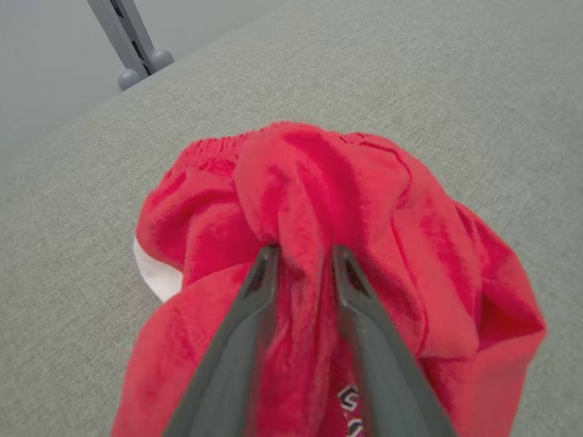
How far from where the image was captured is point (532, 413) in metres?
0.133

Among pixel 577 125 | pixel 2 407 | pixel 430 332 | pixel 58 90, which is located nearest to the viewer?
pixel 430 332

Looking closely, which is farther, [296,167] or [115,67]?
[115,67]

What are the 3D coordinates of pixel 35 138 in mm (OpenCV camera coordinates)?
(-393, -124, 468)

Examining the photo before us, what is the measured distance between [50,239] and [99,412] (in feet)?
0.385

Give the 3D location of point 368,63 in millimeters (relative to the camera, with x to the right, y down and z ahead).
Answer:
(69, -140, 261)

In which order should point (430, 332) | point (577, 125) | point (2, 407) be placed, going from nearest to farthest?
point (430, 332) → point (2, 407) → point (577, 125)

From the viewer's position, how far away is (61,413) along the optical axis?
0.146m

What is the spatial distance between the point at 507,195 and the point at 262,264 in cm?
18.0

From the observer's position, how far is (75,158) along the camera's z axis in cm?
24.5

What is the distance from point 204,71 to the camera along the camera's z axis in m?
0.291

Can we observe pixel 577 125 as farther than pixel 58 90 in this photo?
No

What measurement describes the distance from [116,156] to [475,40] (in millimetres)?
338

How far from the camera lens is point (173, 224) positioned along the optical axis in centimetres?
12.4

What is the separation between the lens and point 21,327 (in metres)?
0.172

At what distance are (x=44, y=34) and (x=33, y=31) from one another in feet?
0.041

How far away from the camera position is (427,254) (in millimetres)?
102

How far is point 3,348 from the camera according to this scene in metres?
0.167

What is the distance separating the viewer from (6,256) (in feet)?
0.657

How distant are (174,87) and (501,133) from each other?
0.927ft

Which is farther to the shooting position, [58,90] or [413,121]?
[58,90]

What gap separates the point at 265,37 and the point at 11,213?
0.273 metres

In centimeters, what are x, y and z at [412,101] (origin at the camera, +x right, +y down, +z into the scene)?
(9.6, -9.4, 23.1)
